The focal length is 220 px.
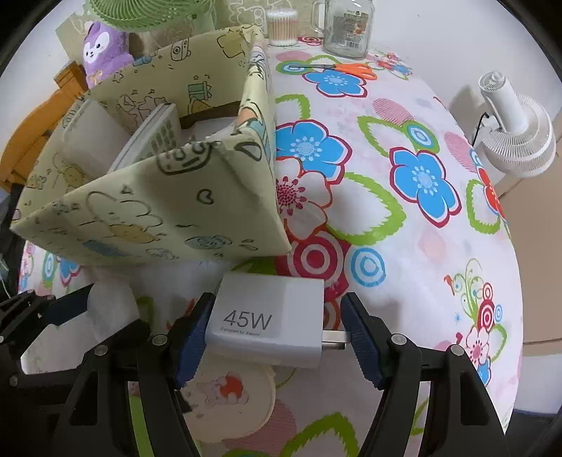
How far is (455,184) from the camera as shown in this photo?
0.159 m

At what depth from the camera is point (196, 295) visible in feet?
0.454

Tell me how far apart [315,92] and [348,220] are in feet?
0.551

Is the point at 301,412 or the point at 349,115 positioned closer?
the point at 301,412

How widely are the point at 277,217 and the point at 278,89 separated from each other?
0.697 ft

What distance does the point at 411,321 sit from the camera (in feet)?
0.402

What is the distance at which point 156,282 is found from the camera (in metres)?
0.142

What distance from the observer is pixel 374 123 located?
7.34 inches

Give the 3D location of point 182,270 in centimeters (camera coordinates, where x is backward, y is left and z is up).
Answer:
(-14.5, 7.1, -2.1)

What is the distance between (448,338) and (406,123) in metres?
0.220

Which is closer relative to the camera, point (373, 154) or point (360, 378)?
point (360, 378)

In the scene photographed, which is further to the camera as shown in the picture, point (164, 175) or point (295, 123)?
point (295, 123)

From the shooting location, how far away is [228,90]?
6.14 inches

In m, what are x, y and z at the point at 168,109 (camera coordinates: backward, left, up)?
(-0.145, 0.097, 0.114)

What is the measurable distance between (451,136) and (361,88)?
131mm

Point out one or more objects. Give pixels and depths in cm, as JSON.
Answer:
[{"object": "flowered tablecloth", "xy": [404, 224], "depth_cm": 14.7}]

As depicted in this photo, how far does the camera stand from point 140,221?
0.073 m

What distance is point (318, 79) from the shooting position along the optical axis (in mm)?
221
